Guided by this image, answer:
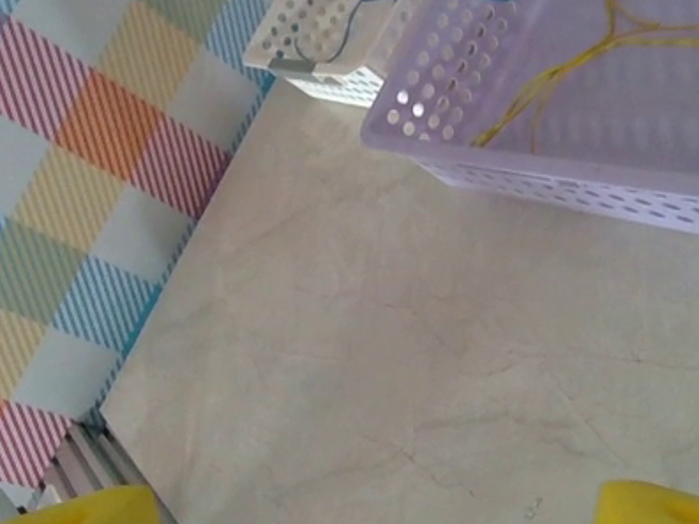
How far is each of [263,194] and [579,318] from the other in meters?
0.385

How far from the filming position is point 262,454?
518 mm

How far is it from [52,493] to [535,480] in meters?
0.576

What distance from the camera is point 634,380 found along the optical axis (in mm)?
337

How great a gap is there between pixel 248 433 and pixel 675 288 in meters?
0.336

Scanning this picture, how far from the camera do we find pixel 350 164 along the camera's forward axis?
595 millimetres

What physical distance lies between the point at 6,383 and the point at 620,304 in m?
0.633

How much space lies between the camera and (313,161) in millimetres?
641

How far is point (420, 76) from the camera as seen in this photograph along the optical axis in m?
0.457

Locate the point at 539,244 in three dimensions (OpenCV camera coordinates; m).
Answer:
(0.114, -0.011, 0.414)

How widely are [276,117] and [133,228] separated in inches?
8.01

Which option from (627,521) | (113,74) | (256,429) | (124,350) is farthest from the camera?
(124,350)

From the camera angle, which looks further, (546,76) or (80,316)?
(80,316)

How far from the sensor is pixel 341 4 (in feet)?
2.228

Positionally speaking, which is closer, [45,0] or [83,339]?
[45,0]

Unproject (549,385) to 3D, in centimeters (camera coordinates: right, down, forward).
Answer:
(10.7, 6.6, 37.0)

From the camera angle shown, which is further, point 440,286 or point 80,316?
point 80,316

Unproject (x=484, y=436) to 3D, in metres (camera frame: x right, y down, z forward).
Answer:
(0.075, 0.097, 0.385)

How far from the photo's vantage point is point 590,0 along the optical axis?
0.465 meters

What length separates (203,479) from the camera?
556mm

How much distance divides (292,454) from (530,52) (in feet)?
1.087

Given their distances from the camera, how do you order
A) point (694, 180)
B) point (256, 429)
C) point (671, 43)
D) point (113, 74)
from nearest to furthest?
point (694, 180) → point (671, 43) → point (256, 429) → point (113, 74)

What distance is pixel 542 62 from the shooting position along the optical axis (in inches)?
18.61
